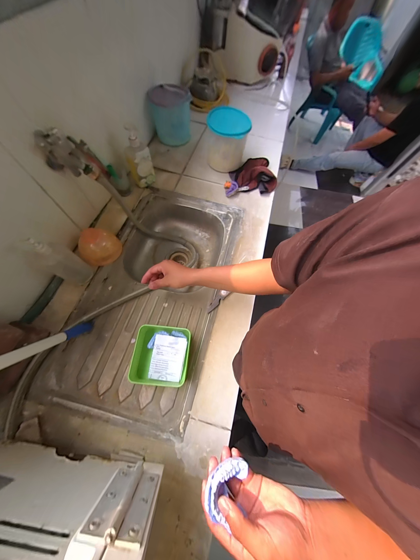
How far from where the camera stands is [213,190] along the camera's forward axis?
731mm

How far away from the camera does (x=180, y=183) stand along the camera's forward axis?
74.5 centimetres

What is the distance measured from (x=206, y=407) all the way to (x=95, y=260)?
20.47 inches

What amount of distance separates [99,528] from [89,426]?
28.3 cm

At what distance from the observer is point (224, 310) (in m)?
0.53

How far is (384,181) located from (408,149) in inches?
10.91

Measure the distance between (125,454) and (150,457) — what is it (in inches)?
2.12

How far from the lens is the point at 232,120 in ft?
2.12

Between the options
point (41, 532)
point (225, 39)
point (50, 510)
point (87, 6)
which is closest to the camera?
point (41, 532)

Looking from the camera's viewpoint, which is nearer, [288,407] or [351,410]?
[351,410]

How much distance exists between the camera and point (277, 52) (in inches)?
39.68

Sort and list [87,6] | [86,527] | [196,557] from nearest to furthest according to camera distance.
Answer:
[86,527] < [196,557] < [87,6]

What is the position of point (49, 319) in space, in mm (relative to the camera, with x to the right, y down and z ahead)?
(-443, 108, 490)

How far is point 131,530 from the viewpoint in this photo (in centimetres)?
19.0

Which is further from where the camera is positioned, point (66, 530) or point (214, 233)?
point (214, 233)

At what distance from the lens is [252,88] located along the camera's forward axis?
3.403ft

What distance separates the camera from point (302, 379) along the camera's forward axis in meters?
0.24

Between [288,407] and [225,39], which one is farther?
[225,39]

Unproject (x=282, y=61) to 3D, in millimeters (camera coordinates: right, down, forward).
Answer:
(497, -1506, 1220)

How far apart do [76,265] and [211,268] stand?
1.255 ft

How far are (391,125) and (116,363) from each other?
245.0 centimetres

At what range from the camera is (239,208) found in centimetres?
69.7

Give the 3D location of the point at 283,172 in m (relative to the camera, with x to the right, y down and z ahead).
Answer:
(0.801, -1.167, 1.927)
